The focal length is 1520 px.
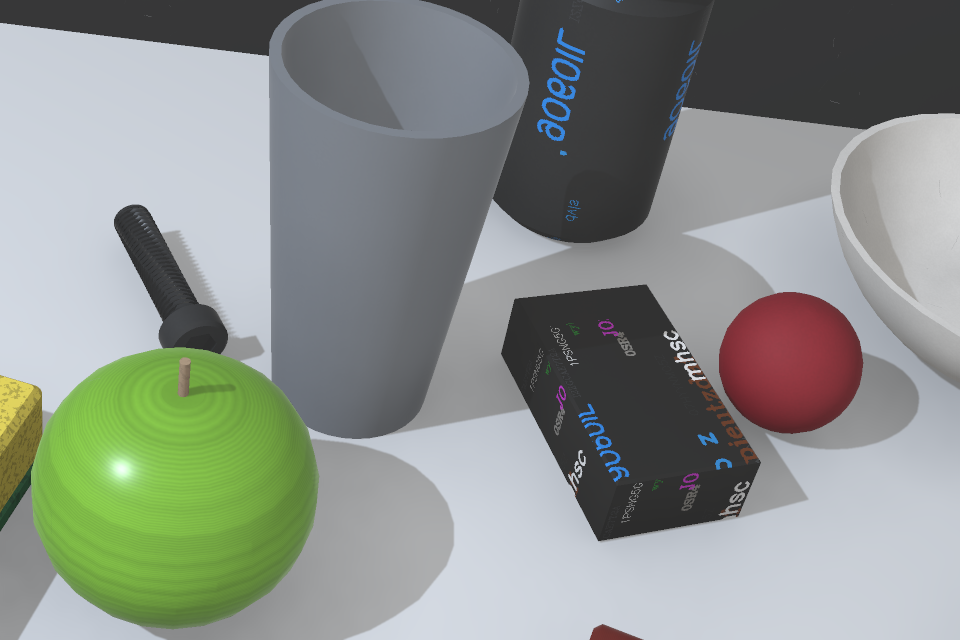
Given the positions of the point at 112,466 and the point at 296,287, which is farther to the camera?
the point at 296,287

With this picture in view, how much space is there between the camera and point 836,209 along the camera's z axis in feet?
1.61

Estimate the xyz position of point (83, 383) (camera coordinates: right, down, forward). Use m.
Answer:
(-0.094, 0.015, 0.361)

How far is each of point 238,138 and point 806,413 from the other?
22.1cm

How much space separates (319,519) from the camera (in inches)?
16.19

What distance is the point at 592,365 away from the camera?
1.445 ft

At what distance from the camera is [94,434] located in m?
0.34

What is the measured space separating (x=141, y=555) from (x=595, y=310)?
17.3 centimetres

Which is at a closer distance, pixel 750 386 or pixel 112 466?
pixel 112 466

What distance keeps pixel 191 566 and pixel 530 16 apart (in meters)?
0.22

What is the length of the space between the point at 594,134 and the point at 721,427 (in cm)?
11.1

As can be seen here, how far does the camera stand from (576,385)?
1.420 ft

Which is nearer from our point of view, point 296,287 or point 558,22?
point 296,287

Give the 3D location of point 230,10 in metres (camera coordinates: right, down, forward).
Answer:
(-0.119, -0.147, 0.726)

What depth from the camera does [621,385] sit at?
1.431 ft

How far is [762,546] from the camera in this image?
432 mm

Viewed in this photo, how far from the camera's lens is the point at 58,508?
34.4 centimetres
